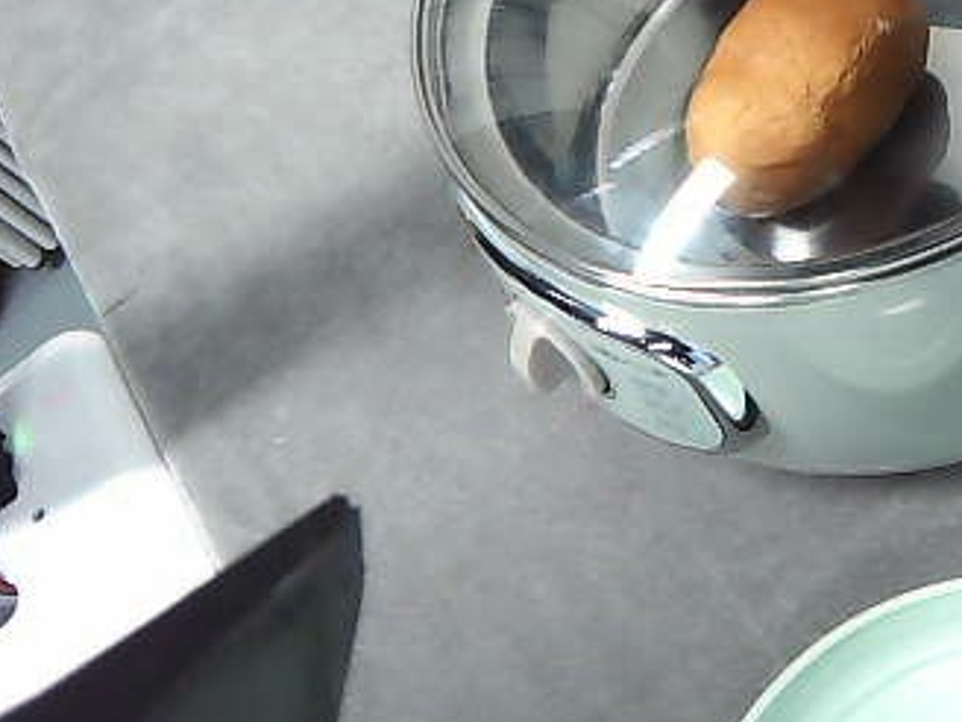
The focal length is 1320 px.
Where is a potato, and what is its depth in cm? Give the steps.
Location: (810, 74)
Endpoints: (733, 20), (870, 148)
Span in the image = sqrt((870 - 733)^2 + (148 - 20)^2) = 187 px
Physical span: about 5.9 cm
Depth = focal length * physical span / span in the image = 1320 * 5.9 / 187 = 41.6 cm
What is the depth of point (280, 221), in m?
0.587
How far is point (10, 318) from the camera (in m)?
1.702
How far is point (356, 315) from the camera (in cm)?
54.5
